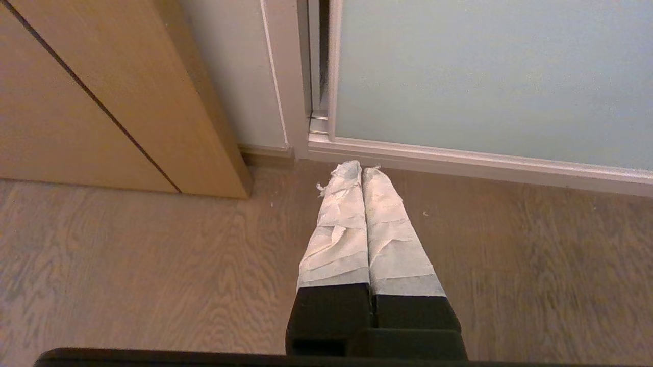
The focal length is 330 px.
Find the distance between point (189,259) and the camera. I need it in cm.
Around 74.0 cm.

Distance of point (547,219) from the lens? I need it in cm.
Around 79.6 cm.

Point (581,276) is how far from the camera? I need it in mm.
Around 738 mm.

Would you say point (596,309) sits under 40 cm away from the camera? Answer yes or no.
No.

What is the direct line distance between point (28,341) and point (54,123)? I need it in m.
Around 0.463 m.

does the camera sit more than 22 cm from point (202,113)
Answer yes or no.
Yes.

